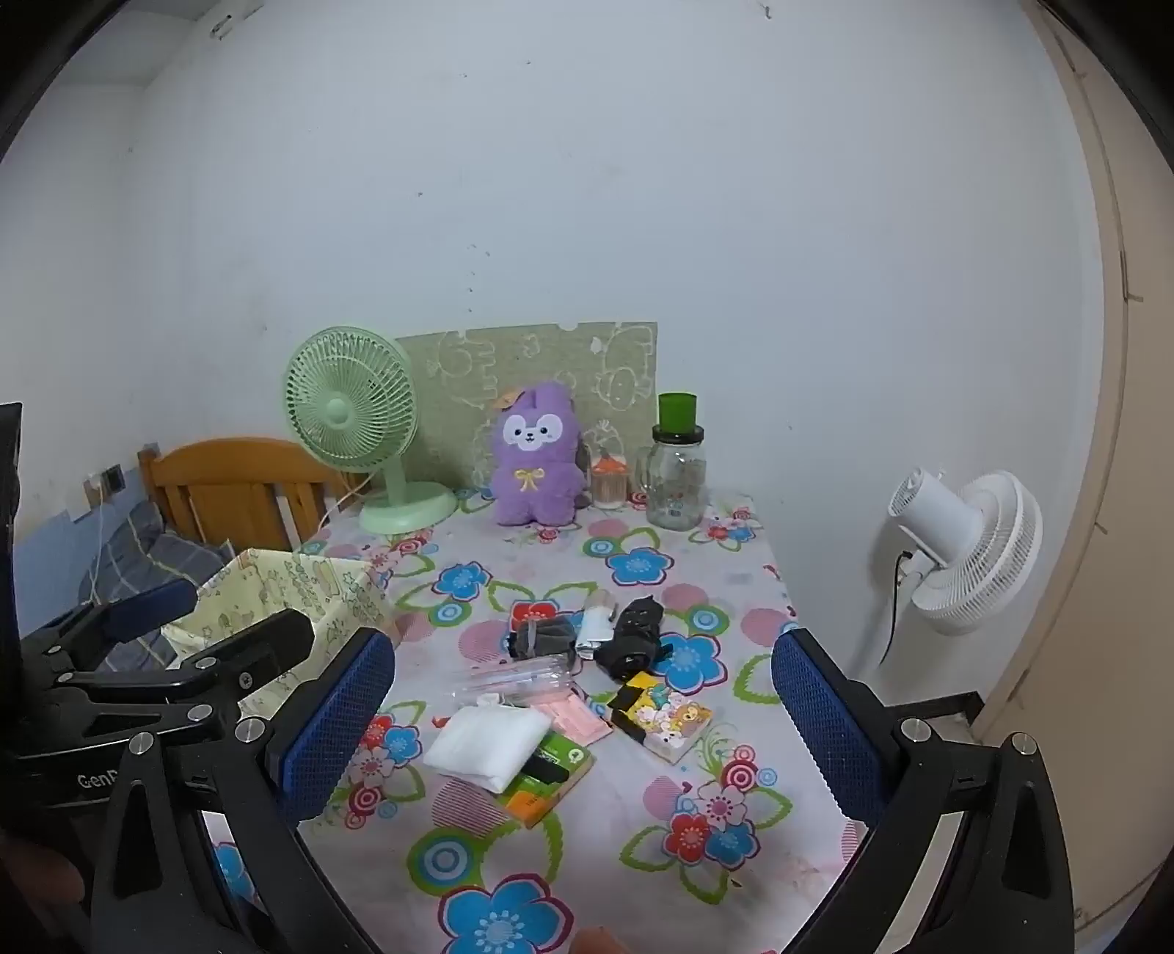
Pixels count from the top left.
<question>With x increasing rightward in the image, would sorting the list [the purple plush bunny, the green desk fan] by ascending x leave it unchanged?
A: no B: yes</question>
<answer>A</answer>
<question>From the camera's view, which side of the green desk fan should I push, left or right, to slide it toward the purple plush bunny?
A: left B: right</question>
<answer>A</answer>
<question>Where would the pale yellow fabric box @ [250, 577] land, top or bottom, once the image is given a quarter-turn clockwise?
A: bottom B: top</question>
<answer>B</answer>
